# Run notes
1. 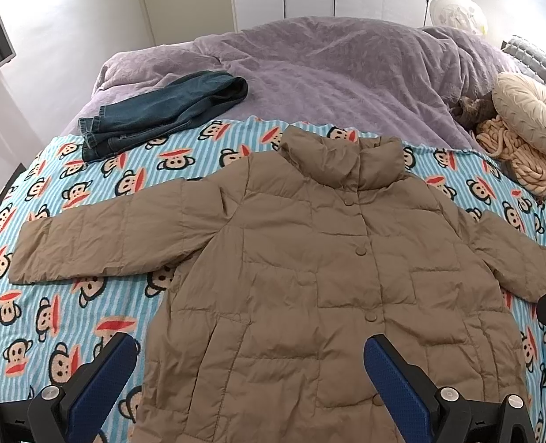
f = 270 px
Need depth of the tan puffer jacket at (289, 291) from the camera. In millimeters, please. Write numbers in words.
Three hundred twenty-eight millimetres.
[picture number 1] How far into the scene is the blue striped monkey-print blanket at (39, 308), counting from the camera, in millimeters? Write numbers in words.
Three hundred fifteen millimetres.
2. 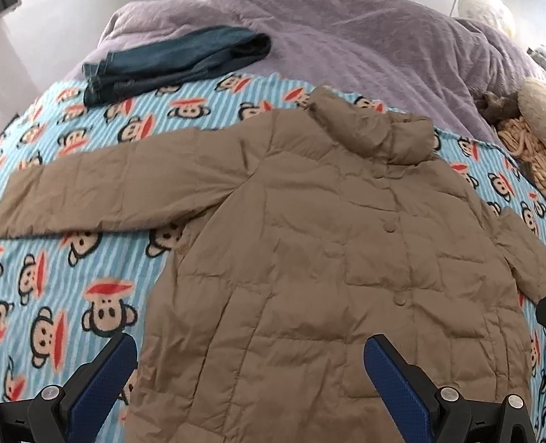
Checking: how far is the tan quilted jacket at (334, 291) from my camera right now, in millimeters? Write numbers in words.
Two hundred forty-eight millimetres.
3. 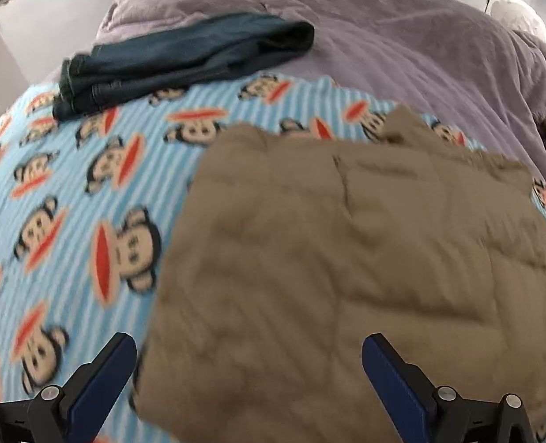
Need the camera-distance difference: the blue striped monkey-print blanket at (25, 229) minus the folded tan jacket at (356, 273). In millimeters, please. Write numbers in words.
Forty-one millimetres.
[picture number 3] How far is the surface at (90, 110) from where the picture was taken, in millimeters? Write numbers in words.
Three hundred eight millimetres.
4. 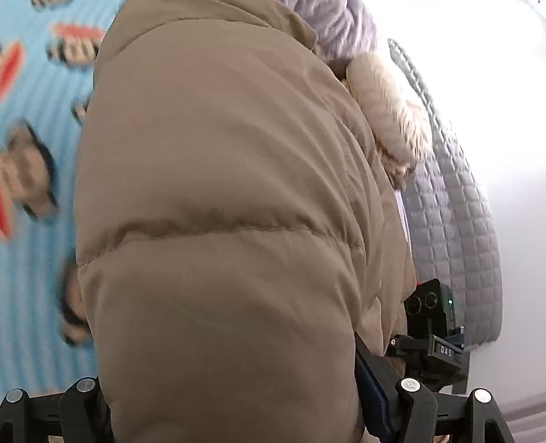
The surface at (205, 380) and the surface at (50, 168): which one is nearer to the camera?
The surface at (205, 380).
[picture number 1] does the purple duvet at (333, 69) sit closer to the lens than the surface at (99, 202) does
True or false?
False.
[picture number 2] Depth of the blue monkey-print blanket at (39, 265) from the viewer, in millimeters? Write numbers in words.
Two hundred forty-one millimetres.
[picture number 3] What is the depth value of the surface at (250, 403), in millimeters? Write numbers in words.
One hundred thirty-three millimetres.
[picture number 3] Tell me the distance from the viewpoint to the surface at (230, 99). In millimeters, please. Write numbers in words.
Three hundred thirty-one millimetres.
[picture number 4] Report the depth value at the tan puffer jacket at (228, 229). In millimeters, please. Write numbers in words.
Seventy-two millimetres.
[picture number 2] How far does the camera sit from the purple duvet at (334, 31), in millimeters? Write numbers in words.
Seven hundred twelve millimetres.
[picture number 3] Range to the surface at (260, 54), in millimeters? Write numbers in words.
Three hundred ninety-two millimetres.
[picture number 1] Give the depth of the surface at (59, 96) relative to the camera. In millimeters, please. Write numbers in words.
One thousand one hundred ninety-four millimetres.
